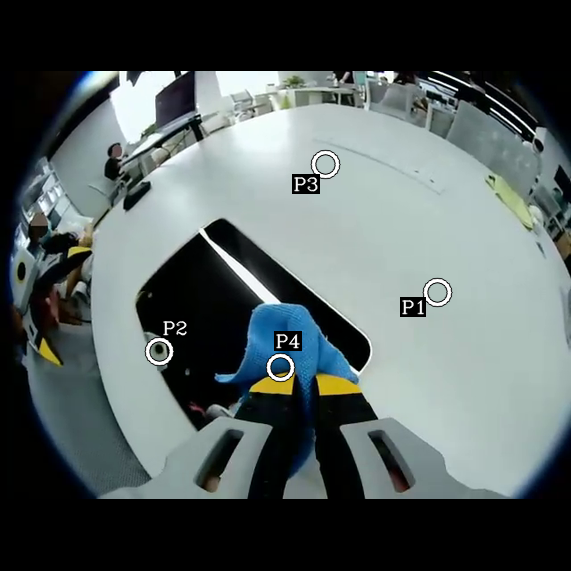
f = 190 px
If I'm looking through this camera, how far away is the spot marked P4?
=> It's 11.2cm away.
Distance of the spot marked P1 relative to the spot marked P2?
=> Roughly 28.4cm in a straight line.
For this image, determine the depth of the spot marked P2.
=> That's 14.4cm.
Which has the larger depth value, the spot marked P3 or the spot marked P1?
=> Probably the spot marked P3.
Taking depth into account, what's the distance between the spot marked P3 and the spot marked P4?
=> About 30.3cm.
